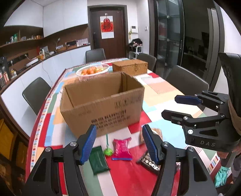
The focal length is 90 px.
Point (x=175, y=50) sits 122 cm from the camera.
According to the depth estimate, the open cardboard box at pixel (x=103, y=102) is 22 cm from the camera.
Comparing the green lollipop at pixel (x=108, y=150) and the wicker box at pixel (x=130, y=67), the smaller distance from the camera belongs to the green lollipop.
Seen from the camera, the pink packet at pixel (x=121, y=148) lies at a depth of 23 cm.
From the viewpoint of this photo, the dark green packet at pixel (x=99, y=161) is 22 cm away.
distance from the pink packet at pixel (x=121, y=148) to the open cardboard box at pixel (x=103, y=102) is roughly 14 cm
